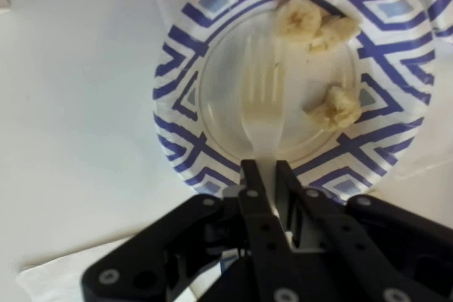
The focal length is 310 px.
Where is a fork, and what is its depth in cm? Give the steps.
Location: (264, 68)
Endpoints: (242, 122), (283, 122)
Size in the image = 283 - 242 = 41 px
Real size ≈ 2.5 cm
Distance = focal length · real size / size in the image = 310 · 2.5 / 41 = 18.9 cm
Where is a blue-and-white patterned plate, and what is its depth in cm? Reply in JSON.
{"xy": [381, 65], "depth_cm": 17.0}
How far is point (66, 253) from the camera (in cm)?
23.9
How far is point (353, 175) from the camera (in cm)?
19.1
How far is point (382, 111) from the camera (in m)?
0.179
